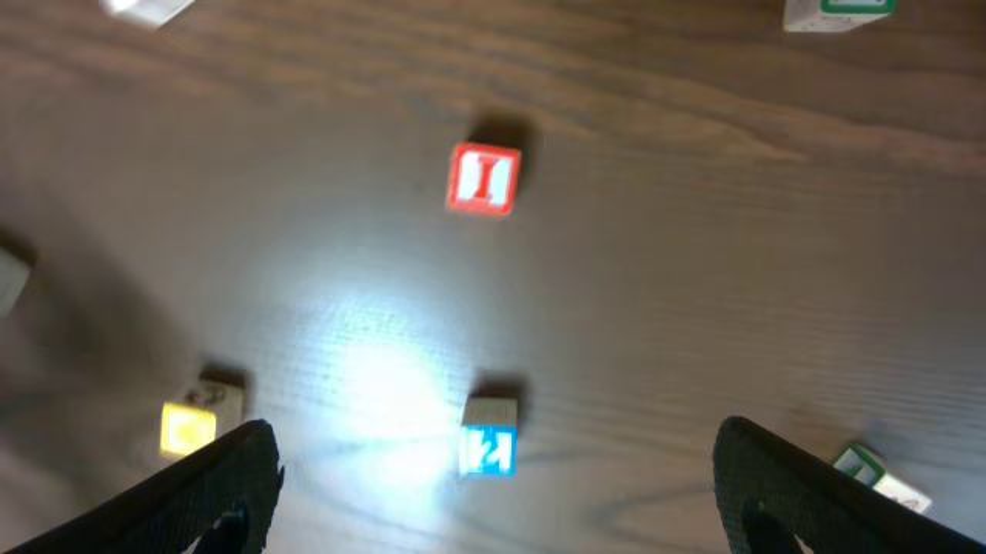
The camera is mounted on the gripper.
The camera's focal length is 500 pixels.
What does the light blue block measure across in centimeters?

about 3.0 cm

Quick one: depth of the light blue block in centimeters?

about 26.4 cm

